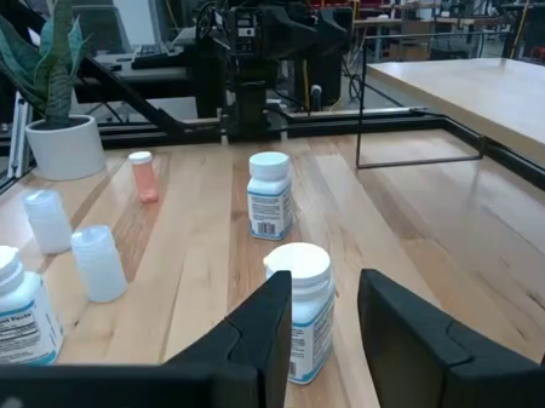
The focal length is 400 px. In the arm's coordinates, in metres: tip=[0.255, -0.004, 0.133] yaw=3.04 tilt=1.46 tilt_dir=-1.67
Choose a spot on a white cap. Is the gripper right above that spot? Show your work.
White cap: pixel (269, 162)
Going straight down, the gripper lands: below the image
Offset right in the image ~ -0.034 m
Offset up in the image ~ 0.282 m
Image right, in the arm's axes = (cos(yaw), sin(yaw)) = (cos(3.04), sin(3.04)) = (-0.995, 0.101)
Image up, in the arm's axes = (-sin(yaw), cos(yaw)) = (-0.101, -0.995)
Move = offset right * image right + offset up * image up = -0.034 * (-0.995, 0.101) + 0.282 * (-0.101, -0.995) = (0.005, -0.284) m
Goal = tip + move = (0.255, -0.004) + (0.005, -0.284) = (0.260, -0.288) m
Distance to move = sqrt(0.005**2 + (-0.284)**2) = 0.284 m
Lined up (within 0.02 m)? 0.284 >= 0.02, so no
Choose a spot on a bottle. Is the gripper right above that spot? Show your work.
Bottle: pixel (0, 315)
Going straight down, the gripper lands: below the image
Offset right in the image ~ -0.200 m
Offset up in the image ~ 0.105 m
Image right, in the arm's axes = (cos(yaw), sin(yaw)) = (cos(3.04), sin(3.04)) = (-0.995, 0.101)
Image up, in the arm's axes = (-sin(yaw), cos(yaw)) = (-0.101, -0.995)
Move = offset right * image right + offset up * image up = -0.200 * (-0.995, 0.101) + 0.105 * (-0.101, -0.995) = (0.188, -0.125) m
Goal = tip + move = (0.255, -0.004) + (0.188, -0.125) = (0.443, -0.129) m
Distance to move = sqrt(0.188**2 + (-0.125)**2) = 0.226 m
Lined up (within 0.02 m)? 0.226 >= 0.02, so no
